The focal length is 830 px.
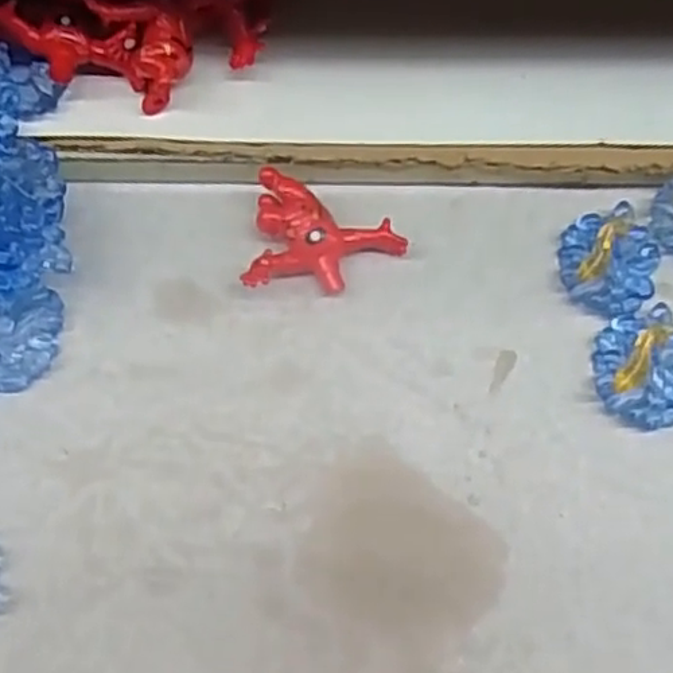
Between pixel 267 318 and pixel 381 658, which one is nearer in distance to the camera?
pixel 381 658

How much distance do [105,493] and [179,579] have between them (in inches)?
1.25

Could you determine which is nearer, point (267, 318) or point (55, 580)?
point (55, 580)

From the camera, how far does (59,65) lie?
24.5cm

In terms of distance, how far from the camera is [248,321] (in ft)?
0.832

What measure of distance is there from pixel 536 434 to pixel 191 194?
0.432ft

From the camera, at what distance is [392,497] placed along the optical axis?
0.232 m

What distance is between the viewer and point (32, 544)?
0.225 meters

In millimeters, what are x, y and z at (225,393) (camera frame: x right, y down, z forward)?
(-33, 17, 244)

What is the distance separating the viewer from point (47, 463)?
233 millimetres

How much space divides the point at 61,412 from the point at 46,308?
0.033m

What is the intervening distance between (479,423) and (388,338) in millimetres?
37

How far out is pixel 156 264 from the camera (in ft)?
0.855

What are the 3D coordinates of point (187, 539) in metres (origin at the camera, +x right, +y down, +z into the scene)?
(-0.040, 0.055, 0.226)

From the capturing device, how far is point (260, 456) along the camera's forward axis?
236 millimetres

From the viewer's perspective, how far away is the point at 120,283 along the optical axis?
25.7 cm

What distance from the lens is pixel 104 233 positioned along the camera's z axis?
0.864 ft

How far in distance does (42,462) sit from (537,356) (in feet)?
0.484

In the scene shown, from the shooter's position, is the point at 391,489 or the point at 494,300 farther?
the point at 494,300

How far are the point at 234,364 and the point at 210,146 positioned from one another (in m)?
0.069

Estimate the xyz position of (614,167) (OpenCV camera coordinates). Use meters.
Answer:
(0.087, -0.053, 0.262)
